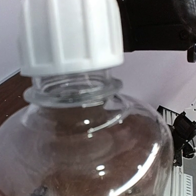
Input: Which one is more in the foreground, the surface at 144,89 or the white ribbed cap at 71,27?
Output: The white ribbed cap at 71,27.
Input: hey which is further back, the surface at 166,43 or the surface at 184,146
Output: The surface at 184,146.
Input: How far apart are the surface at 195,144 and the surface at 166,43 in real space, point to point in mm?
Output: 647 millimeters.
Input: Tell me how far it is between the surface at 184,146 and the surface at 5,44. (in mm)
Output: 836 millimeters.
